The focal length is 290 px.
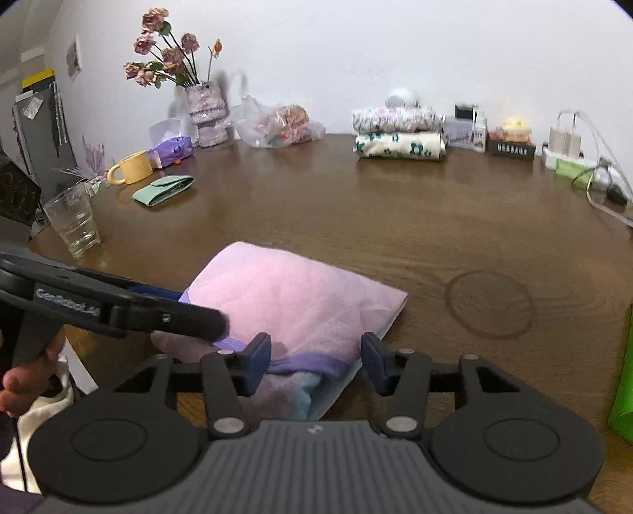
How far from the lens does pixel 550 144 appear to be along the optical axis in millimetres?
443

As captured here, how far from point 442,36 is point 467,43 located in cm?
6.4

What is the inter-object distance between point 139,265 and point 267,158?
403 mm

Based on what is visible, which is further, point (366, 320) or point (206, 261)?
point (206, 261)

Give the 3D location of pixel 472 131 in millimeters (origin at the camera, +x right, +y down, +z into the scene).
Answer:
(337, -297, 529)

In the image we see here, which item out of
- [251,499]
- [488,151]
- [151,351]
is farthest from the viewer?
[488,151]

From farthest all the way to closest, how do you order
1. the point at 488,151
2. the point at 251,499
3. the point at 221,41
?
1. the point at 221,41
2. the point at 488,151
3. the point at 251,499

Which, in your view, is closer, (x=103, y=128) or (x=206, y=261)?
(x=206, y=261)

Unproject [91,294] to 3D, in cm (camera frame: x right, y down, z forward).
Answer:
(-9.7, 1.1, 9.9)

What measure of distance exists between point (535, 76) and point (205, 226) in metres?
0.75

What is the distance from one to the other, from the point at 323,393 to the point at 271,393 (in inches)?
1.00

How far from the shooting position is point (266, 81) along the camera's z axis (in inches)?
31.17

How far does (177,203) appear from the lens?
1.550 ft

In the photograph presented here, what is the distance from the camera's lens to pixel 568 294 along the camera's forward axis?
0.19 m

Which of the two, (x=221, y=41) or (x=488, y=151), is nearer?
(x=488, y=151)

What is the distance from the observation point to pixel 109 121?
54.52 inches

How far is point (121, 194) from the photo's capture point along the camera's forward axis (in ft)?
2.10

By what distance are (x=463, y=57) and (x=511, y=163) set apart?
293mm

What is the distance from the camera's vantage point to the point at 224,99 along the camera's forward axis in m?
0.91

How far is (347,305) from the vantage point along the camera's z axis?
0.18m

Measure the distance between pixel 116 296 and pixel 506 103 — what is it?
0.78 m

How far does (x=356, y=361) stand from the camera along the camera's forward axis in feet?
0.54

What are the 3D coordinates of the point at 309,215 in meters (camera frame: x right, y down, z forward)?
(-0.009, -0.064, 0.352)
